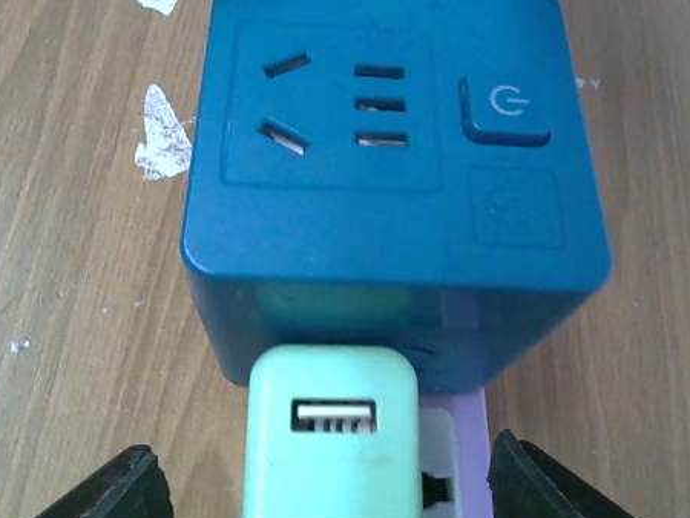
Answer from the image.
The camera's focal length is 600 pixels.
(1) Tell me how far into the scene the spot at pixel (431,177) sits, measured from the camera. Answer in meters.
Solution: 0.086 m
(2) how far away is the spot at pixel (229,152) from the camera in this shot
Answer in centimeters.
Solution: 8.4 cm
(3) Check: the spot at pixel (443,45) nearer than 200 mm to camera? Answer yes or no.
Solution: Yes
